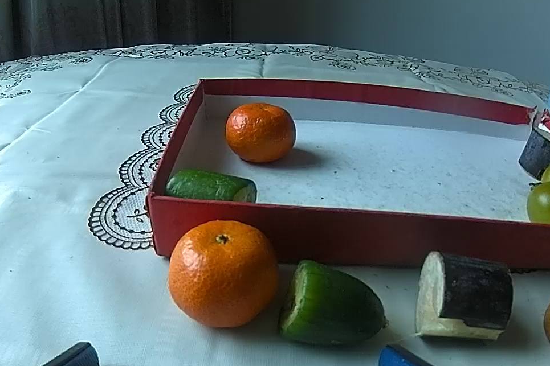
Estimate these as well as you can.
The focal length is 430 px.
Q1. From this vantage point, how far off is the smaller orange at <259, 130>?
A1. ~25.2 cm

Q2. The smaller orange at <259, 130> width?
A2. ~4.4 cm

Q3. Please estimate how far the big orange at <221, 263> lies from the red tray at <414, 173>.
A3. ~17.7 cm

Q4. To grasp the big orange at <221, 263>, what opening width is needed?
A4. ~4.0 cm

